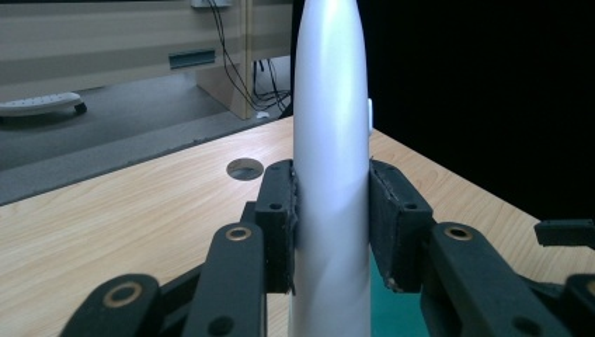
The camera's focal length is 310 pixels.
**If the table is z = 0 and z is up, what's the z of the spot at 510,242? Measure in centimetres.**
It's 0.0 cm up.

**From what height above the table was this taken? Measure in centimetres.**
It's 25.0 cm up.

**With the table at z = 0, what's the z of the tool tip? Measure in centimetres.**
The tips are 17.8 cm up.

